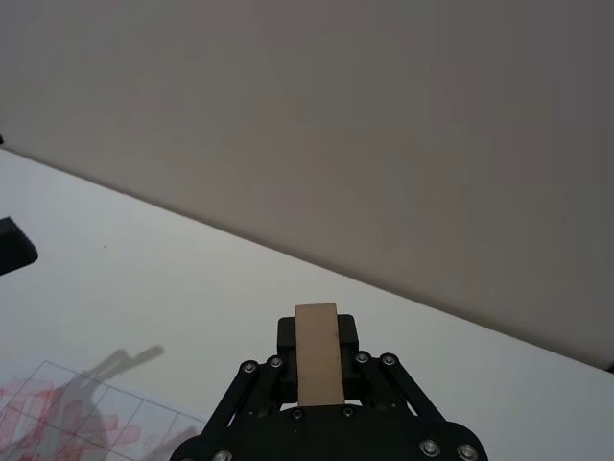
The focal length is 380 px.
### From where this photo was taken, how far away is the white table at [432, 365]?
~31.7 centimeters

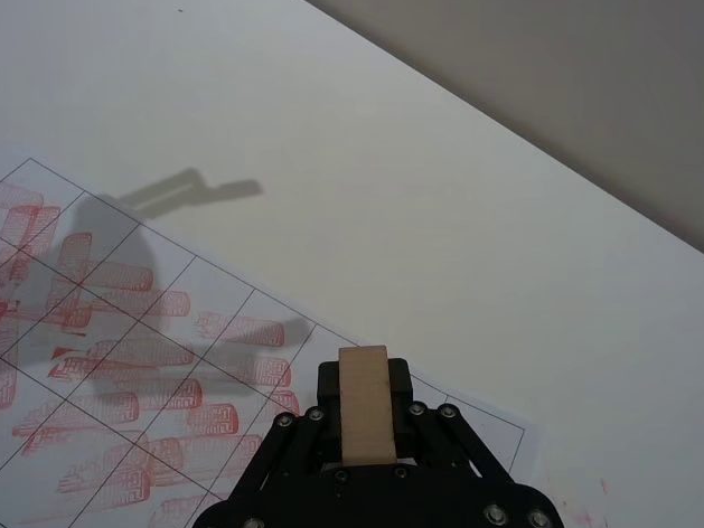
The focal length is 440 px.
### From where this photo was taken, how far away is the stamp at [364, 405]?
~14.7 centimeters

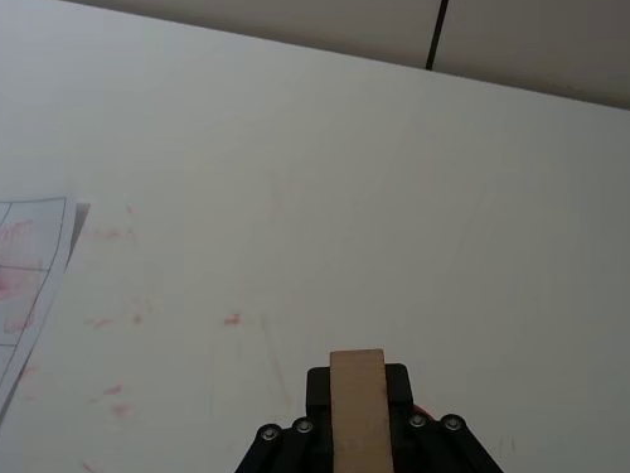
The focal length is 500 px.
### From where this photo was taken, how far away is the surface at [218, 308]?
~24.2 centimeters

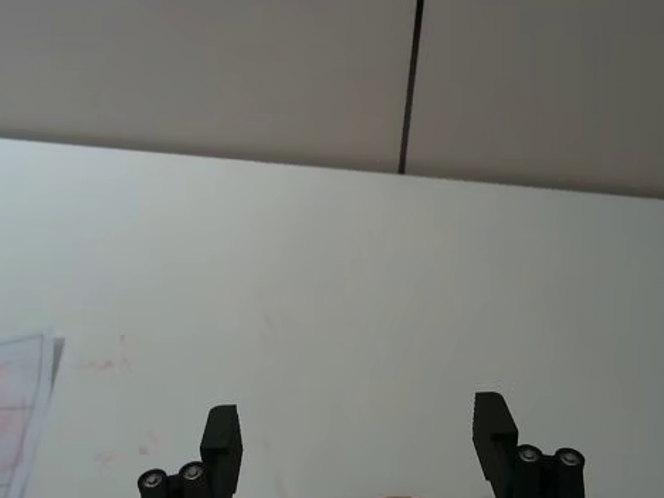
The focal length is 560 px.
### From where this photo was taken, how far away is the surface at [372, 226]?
~36.5 centimeters

